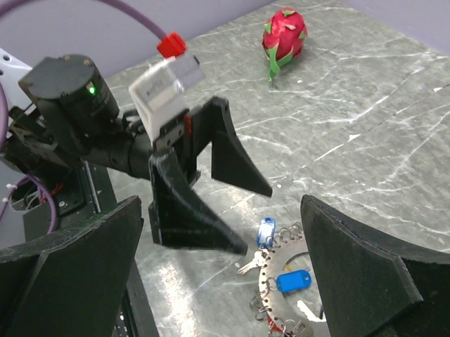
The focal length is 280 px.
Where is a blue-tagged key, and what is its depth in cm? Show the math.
Pixel: (297, 280)
Edge pixels: (277, 284), (311, 277)
Size in the image = √((311 − 277)² + (284 − 277)²) = 35 px
True size ≈ 4.7 cm
Depth = focal length × true size ÷ size in the image = 280 × 4.7 ÷ 35 = 37.6 cm
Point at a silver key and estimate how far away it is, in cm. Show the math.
Pixel: (258, 261)
Edge pixels: (245, 273), (266, 251)
Size in the image = √((266 − 245)² + (273 − 251)²) = 30 px
True size ≈ 4.3 cm
Depth = focal length × true size ÷ size in the image = 280 × 4.3 ÷ 30 = 40.1 cm
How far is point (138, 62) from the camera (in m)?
0.76
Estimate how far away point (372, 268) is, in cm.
7.4
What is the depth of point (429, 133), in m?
0.46
